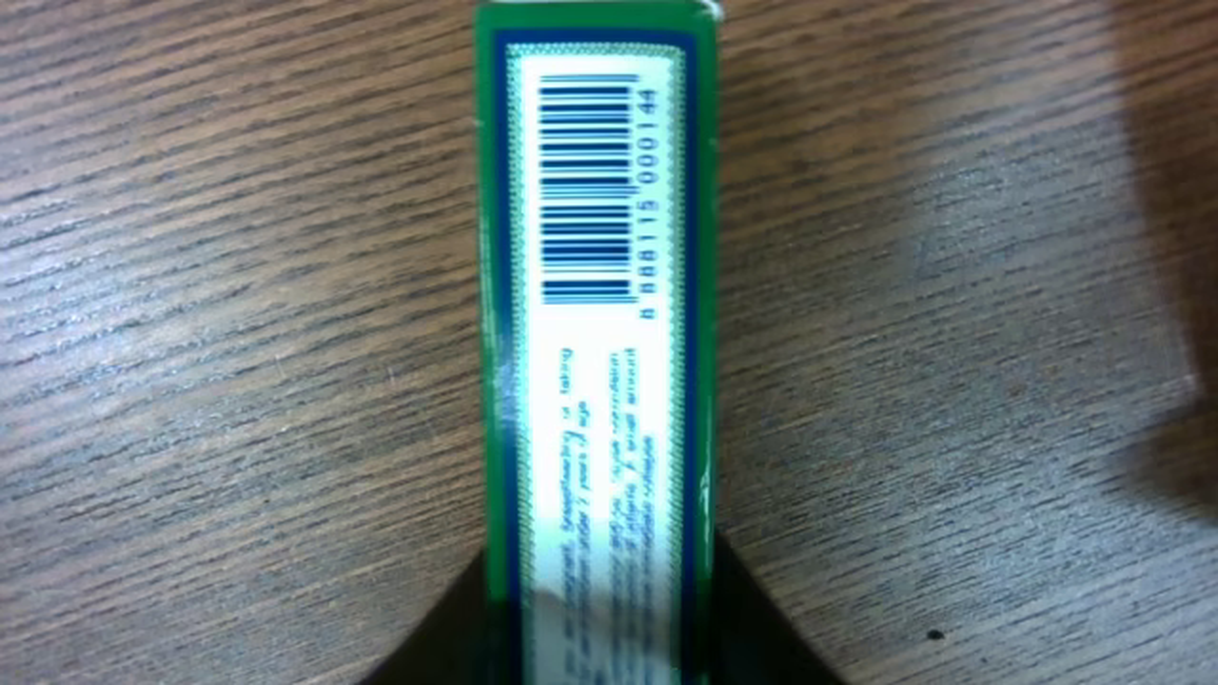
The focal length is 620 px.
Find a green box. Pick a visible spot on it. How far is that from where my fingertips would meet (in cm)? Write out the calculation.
Where the fingertips would meet: pixel (603, 563), depth ≈ 9.5 cm
Green box: pixel (598, 111), depth ≈ 6.3 cm
Forward = object depth - fingertip depth = 6.3 - 9.5 = -3.2 cm
Right of the fingertips ≈ 0.0 cm
Down from the fingertips ≈ -5.8 cm
Total distance = sqrt(forward^2 + right^2 + down^2) = sqrt((-3.2)^2 + 0.0^2 + (-5.8)^2) = 6.6 cm
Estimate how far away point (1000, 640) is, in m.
0.11
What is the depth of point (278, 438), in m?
0.10
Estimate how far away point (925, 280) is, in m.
0.11
